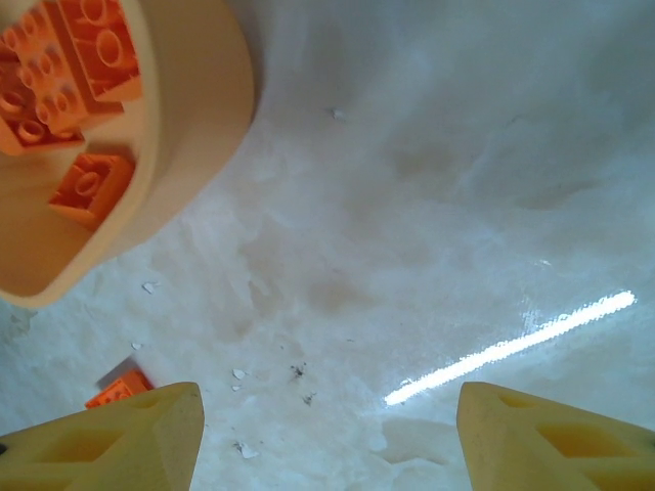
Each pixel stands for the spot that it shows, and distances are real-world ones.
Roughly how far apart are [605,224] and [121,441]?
142 millimetres

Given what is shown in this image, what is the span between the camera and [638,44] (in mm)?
109

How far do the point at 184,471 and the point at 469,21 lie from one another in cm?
14.5

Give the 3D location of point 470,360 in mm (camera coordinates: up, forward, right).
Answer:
(-45, 162, 57)

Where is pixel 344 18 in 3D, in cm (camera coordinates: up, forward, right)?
(8.1, 14.0, 0.6)

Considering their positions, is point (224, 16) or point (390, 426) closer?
point (224, 16)

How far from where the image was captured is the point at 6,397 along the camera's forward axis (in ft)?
1.25

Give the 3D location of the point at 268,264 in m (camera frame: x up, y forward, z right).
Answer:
(-0.007, 0.190, -0.028)

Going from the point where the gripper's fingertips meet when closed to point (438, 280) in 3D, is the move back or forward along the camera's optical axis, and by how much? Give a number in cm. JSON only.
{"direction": "forward", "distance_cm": 6.3}

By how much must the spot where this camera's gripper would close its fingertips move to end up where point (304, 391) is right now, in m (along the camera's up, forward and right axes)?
(-0.038, 0.114, -0.013)

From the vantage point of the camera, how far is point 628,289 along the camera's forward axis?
5.09 inches

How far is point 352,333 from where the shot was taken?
0.598 feet

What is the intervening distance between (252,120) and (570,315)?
0.468 ft

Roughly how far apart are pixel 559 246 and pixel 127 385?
9.98 inches

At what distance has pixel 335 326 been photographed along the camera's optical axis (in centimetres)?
18.5

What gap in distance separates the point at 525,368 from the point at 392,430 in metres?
0.07

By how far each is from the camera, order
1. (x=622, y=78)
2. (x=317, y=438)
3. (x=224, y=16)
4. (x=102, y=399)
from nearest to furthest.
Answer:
(x=622, y=78) < (x=224, y=16) < (x=317, y=438) < (x=102, y=399)

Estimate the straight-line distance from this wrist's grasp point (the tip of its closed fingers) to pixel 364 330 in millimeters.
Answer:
87

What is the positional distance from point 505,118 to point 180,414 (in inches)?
4.91

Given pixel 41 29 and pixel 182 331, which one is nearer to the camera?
pixel 41 29

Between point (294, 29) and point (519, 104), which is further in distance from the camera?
point (294, 29)

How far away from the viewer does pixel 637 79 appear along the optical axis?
11.2 cm

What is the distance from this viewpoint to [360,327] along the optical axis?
0.18 metres

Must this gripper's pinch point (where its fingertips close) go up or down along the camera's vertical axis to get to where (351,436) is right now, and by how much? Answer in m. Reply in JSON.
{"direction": "down", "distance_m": 0.059}

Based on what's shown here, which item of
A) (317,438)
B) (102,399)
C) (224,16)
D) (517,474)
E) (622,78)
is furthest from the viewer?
(102,399)

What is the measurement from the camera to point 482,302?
0.15 meters

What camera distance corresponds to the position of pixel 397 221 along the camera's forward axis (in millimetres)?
156
